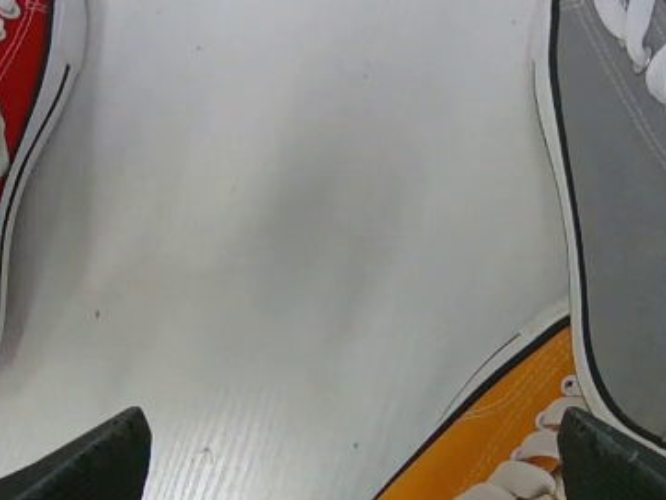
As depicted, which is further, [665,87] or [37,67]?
[37,67]

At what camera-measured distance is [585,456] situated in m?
0.125

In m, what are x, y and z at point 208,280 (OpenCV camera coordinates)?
(-0.057, 0.015, 0.336)

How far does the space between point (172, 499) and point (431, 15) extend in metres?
0.252

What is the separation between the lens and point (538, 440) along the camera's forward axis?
24.4 cm

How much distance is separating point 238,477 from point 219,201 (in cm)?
12.7

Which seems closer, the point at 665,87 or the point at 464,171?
the point at 665,87

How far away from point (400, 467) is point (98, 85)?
9.30 inches

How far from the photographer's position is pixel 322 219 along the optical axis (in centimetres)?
33.3

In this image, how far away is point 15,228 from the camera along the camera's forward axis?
1.174ft

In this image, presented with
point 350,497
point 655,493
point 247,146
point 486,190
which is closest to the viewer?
point 655,493

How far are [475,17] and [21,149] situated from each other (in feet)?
0.710

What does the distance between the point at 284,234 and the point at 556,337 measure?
13.1 cm

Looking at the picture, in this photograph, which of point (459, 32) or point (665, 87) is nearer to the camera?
point (665, 87)

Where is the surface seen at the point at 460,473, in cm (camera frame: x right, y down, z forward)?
(4.7, 8.3, 25.8)

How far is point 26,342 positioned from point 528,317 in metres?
0.234

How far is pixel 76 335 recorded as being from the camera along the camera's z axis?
34.0 centimetres

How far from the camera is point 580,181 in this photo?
0.854 ft

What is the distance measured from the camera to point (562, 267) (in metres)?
0.310

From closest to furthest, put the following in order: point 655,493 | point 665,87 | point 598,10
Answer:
point 655,493
point 665,87
point 598,10

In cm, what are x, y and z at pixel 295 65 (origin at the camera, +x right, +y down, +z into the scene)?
(-1.7, -8.7, 35.2)

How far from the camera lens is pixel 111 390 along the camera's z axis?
33.1 cm

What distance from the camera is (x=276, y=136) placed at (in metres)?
0.346
